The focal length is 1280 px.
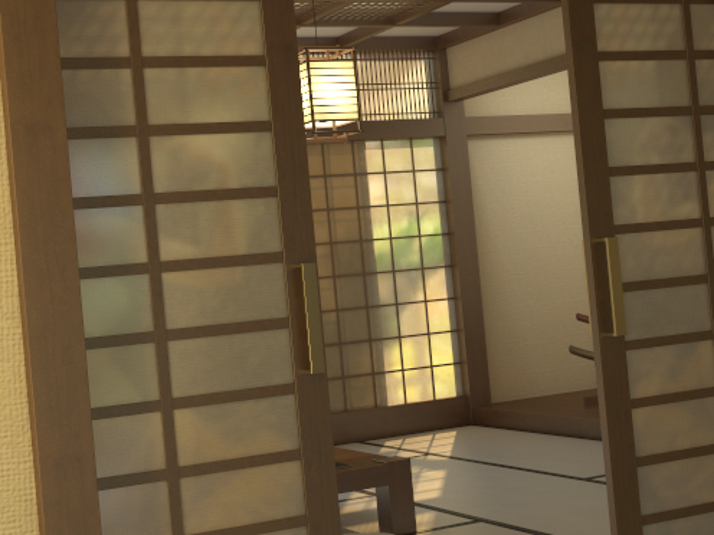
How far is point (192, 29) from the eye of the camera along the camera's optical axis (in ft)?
11.1

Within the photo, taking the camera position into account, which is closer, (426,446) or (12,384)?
(12,384)

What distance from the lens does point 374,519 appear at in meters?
6.43

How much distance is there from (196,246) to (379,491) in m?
2.97

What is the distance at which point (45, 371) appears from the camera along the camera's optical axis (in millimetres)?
2978

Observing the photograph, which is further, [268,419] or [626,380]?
[626,380]

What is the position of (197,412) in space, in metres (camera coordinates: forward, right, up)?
(3.35, -0.42, -0.38)

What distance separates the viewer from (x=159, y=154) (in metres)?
3.33

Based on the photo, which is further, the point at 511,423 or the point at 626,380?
the point at 511,423

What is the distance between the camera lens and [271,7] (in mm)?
3498

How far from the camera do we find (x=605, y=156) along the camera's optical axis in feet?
13.2

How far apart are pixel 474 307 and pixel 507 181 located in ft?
3.48

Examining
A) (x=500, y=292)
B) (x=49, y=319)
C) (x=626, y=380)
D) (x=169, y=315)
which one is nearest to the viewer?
(x=49, y=319)

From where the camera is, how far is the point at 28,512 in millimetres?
2992

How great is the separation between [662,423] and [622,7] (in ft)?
4.29

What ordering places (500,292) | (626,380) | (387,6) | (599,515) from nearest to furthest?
(626,380) < (599,515) < (387,6) < (500,292)

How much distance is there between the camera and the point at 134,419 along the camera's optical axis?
10.7 feet

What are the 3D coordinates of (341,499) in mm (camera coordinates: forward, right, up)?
(7064, -87, -1281)

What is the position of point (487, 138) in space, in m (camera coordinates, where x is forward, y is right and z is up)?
(10.16, 1.01, 1.01)

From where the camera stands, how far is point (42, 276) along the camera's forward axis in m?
2.98

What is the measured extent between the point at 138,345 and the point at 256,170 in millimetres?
583

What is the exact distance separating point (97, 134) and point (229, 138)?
374mm

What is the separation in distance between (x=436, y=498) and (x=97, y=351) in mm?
3969
